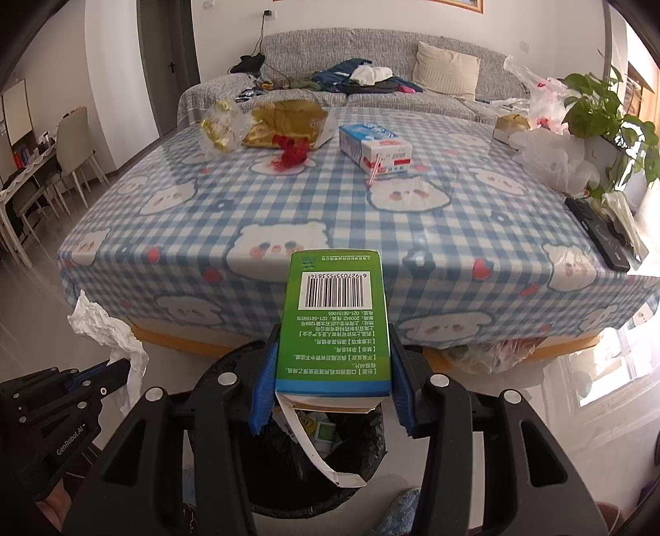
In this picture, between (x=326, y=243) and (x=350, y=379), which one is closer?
(x=350, y=379)

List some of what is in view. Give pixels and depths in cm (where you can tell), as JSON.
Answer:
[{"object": "potted plant", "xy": [606, 120]}, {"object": "gold bag", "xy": [285, 123], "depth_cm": 40.8}, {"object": "black remote", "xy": [597, 230]}, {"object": "green box", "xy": [334, 322], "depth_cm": 10.8}, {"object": "blue-white carton", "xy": [375, 146], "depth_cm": 29.4}, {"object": "grey sofa", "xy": [371, 54], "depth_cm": 122.0}]

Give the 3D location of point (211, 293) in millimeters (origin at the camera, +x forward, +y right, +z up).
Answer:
(266, -142, -29)

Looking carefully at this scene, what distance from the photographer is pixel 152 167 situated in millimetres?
426

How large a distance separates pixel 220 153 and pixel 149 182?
0.518 feet

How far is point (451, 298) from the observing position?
23.9cm

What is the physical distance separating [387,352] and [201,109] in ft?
4.773

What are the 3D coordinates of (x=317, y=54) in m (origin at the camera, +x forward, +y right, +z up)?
(1.246, -0.124, 1.424)

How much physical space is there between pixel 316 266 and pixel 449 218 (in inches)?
7.67

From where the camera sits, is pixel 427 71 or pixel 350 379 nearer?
pixel 350 379

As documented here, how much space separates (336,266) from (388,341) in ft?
0.148

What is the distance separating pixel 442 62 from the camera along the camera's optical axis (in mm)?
1108

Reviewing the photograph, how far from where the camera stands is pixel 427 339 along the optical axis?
1.029 feet

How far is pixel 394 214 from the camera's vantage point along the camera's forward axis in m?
0.261

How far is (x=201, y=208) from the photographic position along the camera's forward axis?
0.939 feet

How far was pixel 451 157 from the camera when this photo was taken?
0.377 metres

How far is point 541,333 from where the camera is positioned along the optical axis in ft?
0.987

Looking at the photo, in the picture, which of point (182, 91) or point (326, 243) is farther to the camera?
point (182, 91)
